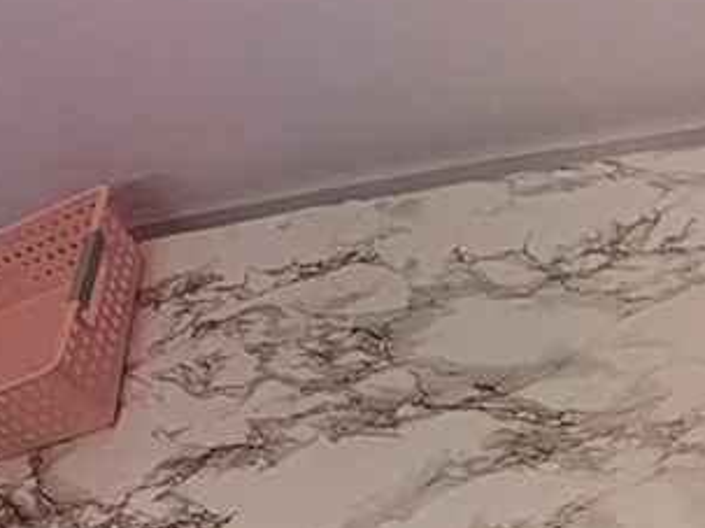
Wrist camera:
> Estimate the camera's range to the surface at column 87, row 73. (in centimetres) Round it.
Around 68 centimetres.
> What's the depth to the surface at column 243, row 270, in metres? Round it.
Around 0.66 metres.
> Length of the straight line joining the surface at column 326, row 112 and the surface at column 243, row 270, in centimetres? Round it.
Around 15 centimetres.
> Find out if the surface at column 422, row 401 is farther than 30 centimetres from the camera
Yes.
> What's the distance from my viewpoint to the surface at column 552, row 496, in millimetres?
Around 418 millimetres.
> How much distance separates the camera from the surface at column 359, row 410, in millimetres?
Around 516 millimetres.
